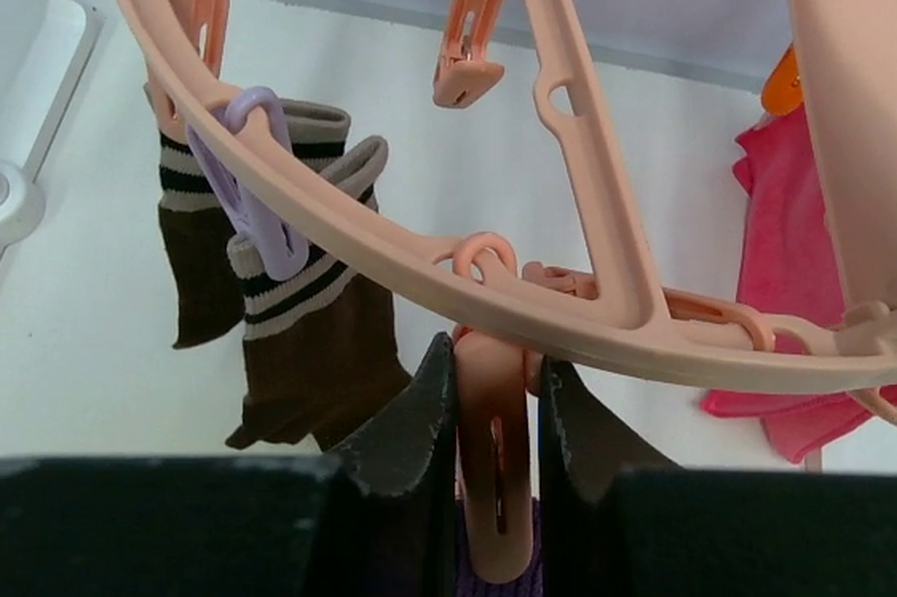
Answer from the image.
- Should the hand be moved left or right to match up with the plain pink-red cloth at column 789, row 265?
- right
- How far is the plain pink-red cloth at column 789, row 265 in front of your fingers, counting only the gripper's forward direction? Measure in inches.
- approximately 9.5 inches
